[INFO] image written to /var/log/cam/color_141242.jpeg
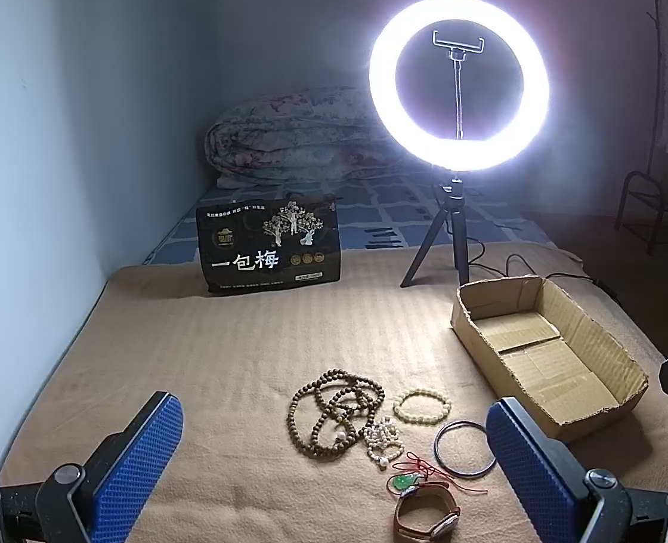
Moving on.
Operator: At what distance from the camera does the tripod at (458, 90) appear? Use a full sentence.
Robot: Along the camera's viewing axis, the tripod at (458, 90) is 44.9 centimetres out.
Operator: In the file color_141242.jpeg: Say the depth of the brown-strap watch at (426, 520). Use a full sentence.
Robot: In camera coordinates, the brown-strap watch at (426, 520) has a depth of 26.5 centimetres.
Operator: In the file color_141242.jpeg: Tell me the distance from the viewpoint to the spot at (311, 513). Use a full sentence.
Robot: Relative to the camera, the spot at (311, 513) sits at a depth of 28.0 centimetres.
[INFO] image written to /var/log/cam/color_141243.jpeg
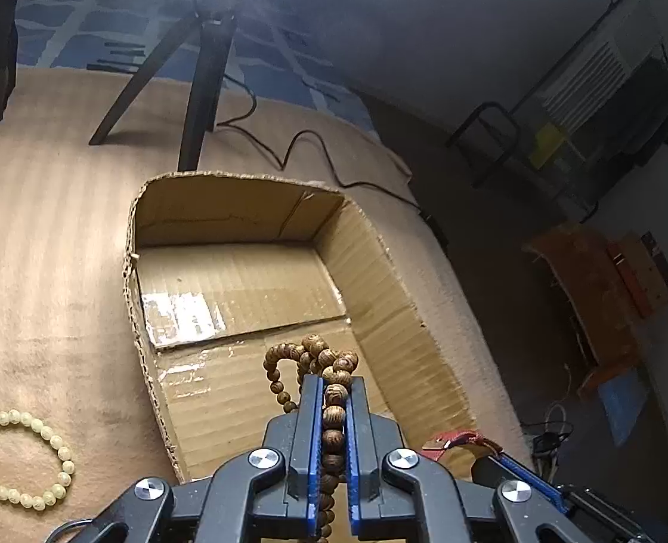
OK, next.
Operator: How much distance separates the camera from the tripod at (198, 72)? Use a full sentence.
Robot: The distance between the lens and the tripod at (198, 72) is 22.7 centimetres.
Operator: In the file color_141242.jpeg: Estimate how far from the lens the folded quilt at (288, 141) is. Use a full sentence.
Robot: The z-distance from the camera to the folded quilt at (288, 141) is 118.9 centimetres.
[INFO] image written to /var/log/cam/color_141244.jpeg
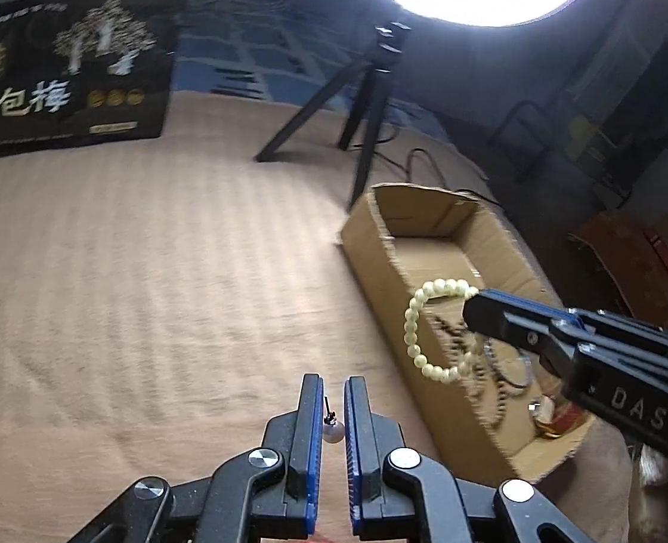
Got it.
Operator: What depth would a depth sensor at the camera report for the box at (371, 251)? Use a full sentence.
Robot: The distance from the camera to the box at (371, 251) is 27.8 centimetres.
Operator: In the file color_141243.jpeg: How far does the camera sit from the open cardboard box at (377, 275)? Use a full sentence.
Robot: The range from the camera to the open cardboard box at (377, 275) is 27.5 centimetres.
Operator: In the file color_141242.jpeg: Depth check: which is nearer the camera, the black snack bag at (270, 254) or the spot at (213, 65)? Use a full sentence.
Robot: Of the two, the black snack bag at (270, 254) and the spot at (213, 65), the one nearest the camera is the black snack bag at (270, 254).
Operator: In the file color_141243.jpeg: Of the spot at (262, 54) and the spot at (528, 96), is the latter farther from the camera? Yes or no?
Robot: Yes.
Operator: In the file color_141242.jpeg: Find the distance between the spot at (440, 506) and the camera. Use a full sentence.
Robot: The distance from the camera to the spot at (440, 506) is 27.6 centimetres.
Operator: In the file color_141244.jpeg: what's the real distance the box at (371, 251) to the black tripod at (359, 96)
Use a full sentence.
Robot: The straight-line distance between the box at (371, 251) and the black tripod at (359, 96) is 20.6 centimetres.
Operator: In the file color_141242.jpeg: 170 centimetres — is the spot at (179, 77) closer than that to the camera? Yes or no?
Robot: Yes.
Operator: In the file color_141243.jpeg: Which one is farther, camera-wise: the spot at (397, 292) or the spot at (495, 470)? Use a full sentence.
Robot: Looking at the spot at (397, 292) and the spot at (495, 470), the one further back is the spot at (397, 292).
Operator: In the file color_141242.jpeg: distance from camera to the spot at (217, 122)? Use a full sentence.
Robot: The z-distance from the camera to the spot at (217, 122) is 114.4 centimetres.
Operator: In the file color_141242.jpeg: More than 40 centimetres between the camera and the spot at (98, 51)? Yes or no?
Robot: Yes.
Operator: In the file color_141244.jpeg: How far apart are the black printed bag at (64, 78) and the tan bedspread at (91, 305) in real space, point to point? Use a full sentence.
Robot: Measured in 3D, the distance from the black printed bag at (64, 78) to the tan bedspread at (91, 305) is 21.9 centimetres.
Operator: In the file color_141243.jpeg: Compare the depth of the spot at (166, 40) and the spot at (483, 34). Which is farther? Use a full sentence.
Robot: Of the spot at (166, 40) and the spot at (483, 34), the one sitting further away is the spot at (483, 34).
